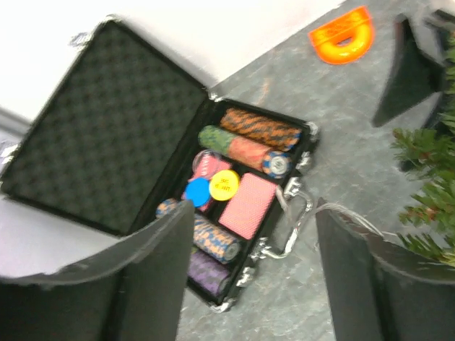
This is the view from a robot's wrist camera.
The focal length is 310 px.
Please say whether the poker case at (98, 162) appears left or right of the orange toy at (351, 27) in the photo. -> left
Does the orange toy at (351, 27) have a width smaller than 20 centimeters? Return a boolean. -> true
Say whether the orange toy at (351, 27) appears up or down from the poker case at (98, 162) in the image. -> up
